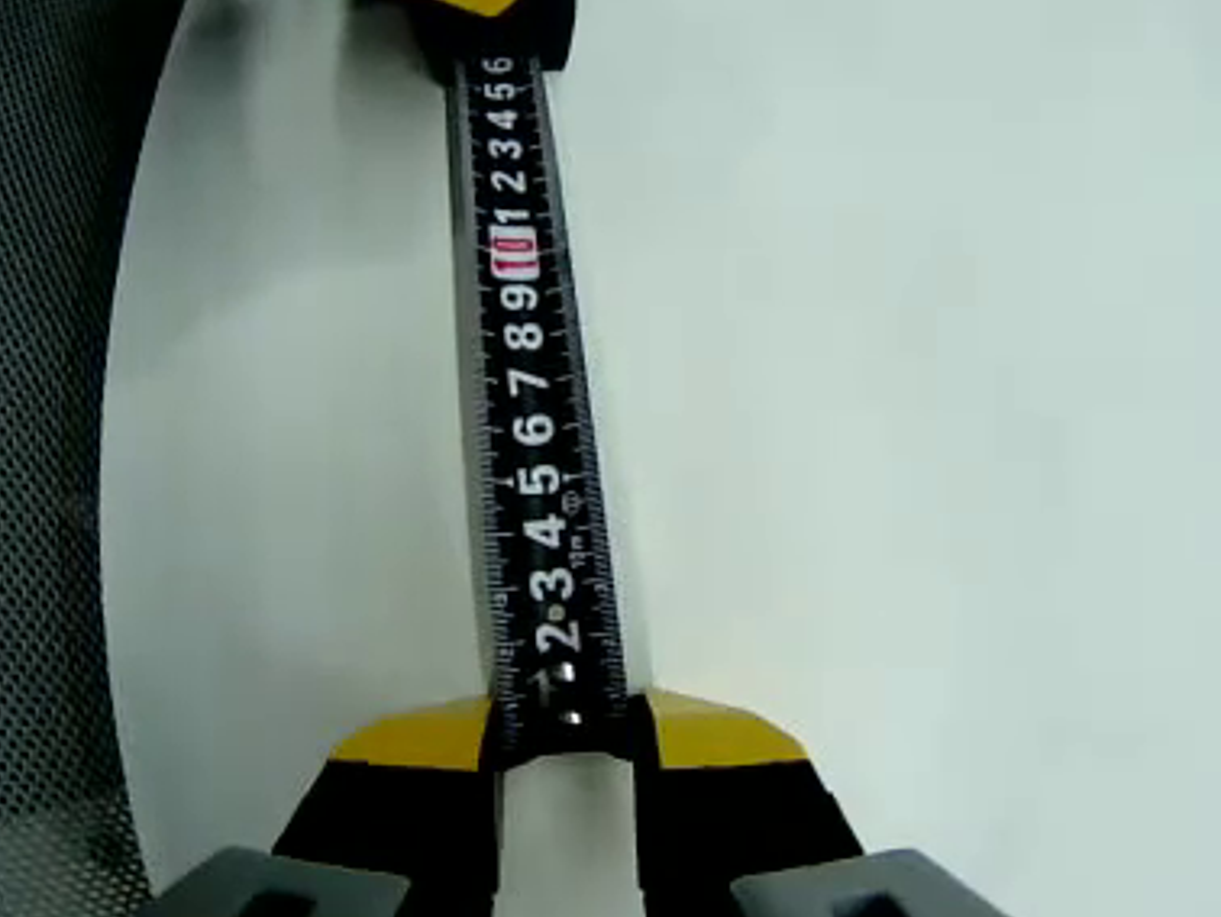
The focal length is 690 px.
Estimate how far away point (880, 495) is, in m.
0.13
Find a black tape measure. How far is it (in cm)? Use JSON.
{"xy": [541, 527], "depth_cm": 12.4}
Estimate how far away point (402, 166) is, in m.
0.17
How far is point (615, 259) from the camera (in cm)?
15.6
